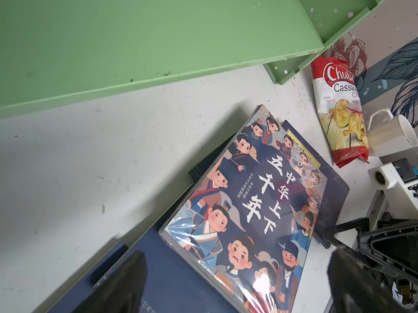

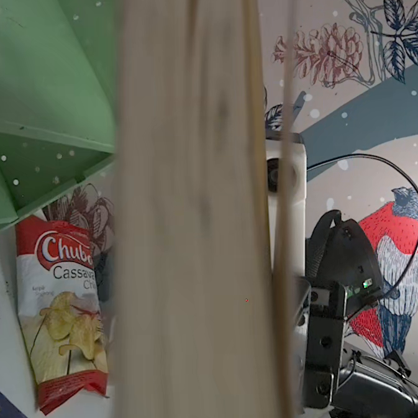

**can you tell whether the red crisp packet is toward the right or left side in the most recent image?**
left

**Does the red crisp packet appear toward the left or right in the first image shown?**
right

